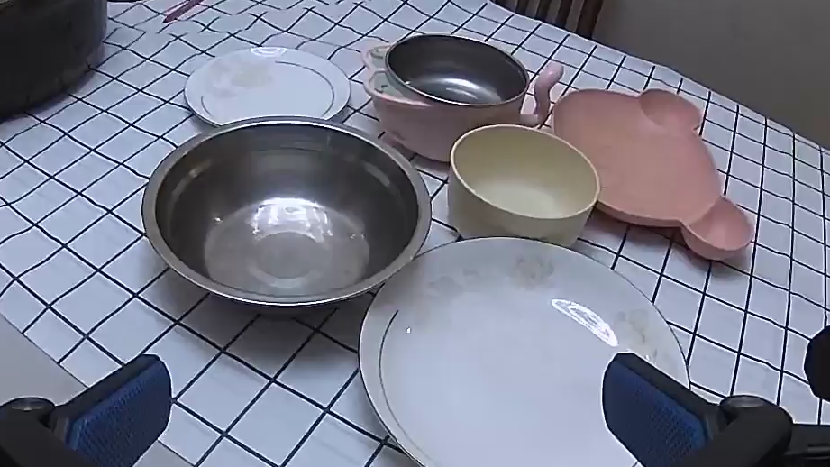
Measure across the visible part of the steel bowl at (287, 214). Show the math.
True size ≈ 19.2 cm
Edge pixels: (142, 214), (430, 214)
Apparent size = 430 - 142 = 288 px
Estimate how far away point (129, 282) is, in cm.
44.6
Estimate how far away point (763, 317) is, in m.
0.479
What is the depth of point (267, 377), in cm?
40.2
